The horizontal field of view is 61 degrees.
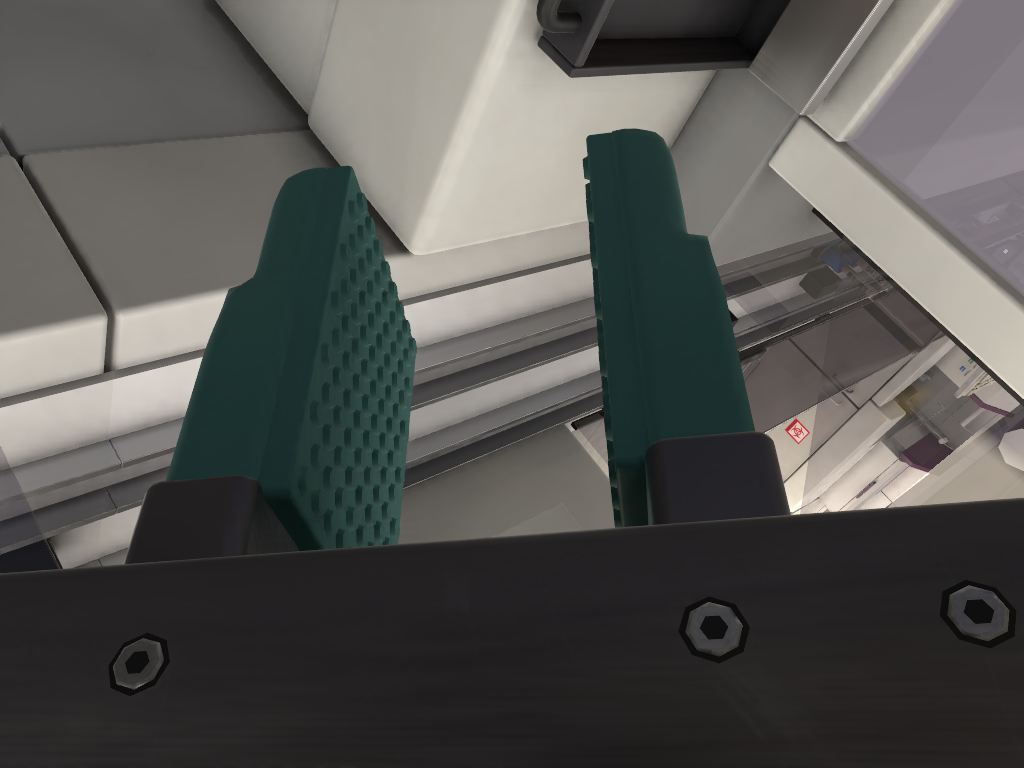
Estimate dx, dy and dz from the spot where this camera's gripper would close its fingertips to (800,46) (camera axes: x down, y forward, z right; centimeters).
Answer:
(-22.9, 51.5, 21.5)

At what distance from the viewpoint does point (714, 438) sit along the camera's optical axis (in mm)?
78

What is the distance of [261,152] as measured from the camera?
2.320ft

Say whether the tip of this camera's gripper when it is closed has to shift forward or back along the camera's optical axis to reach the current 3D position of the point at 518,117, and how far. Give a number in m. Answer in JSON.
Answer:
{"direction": "forward", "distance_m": 0.490}

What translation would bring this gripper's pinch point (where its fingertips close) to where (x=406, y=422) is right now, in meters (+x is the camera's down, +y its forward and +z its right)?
(0.025, 0.001, -0.013)

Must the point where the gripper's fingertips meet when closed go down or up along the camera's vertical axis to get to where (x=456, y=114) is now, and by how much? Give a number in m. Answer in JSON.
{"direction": "up", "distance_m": 0.164}

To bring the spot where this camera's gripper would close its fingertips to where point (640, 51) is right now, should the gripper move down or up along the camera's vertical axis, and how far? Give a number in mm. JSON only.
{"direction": "up", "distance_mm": 210}

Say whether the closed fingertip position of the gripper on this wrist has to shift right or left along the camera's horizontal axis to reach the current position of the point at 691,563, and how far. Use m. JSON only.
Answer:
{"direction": "right", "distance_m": 0.017}

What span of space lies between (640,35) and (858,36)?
0.153 meters

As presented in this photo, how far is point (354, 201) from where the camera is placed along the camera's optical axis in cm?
11.4

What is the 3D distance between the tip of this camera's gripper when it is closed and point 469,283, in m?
0.661

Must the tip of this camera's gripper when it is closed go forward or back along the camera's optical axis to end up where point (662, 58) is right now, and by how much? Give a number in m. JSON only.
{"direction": "forward", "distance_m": 0.481}

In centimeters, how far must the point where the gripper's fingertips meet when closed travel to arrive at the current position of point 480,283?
66.6

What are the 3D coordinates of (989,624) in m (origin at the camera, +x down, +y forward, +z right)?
(0.016, 0.059, 0.032)

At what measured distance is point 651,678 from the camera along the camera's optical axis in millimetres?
60

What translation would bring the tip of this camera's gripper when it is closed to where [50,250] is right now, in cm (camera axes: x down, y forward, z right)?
(-6.6, 43.2, -29.3)

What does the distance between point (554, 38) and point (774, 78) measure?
0.206 metres

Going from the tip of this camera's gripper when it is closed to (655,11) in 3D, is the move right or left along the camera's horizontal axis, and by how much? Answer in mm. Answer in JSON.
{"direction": "right", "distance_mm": 102}

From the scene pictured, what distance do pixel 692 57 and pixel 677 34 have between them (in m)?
0.023

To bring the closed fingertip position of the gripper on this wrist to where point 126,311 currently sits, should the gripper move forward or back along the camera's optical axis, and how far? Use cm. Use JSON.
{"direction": "forward", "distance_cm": 42.4}
